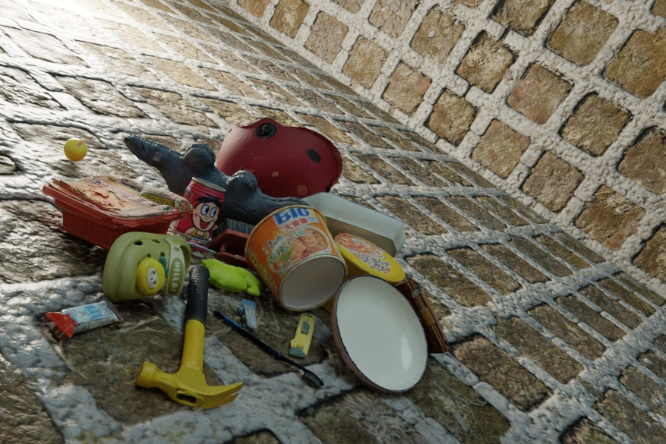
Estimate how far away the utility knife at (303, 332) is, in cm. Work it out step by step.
Edge pixels: (308, 312), (296, 357)
True size across the view: about 7.2 cm
Apparent size = sqrt((308 - 296)^2 + (357 - 312)^2) = 47 px
Focal length: about 700 px
Distance = focal length * true size / apparent size = 700 * 7.2 / 47 = 107.2 cm
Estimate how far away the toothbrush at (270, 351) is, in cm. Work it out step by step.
Edge pixels: (217, 311), (321, 387)
True size across the view: about 18.4 cm
Apparent size = sqrt((321 - 217)^2 + (387 - 311)^2) = 129 px
Distance = focal length * true size / apparent size = 700 * 18.4 / 129 = 99.8 cm
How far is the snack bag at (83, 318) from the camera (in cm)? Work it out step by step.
Edge pixels: (49, 331), (116, 309)
True size across the view: about 8.5 cm
Apparent size = sqrt((116 - 49)^2 + (331 - 309)^2) = 71 px
Distance = focal length * true size / apparent size = 700 * 8.5 / 71 = 83.8 cm
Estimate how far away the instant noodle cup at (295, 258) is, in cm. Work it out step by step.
Edge pixels: (267, 215), (331, 299)
True size across the view: about 17.1 cm
Apparent size = sqrt((331 - 267)^2 + (299 - 215)^2) = 106 px
Distance = focal length * true size / apparent size = 700 * 17.1 / 106 = 112.9 cm
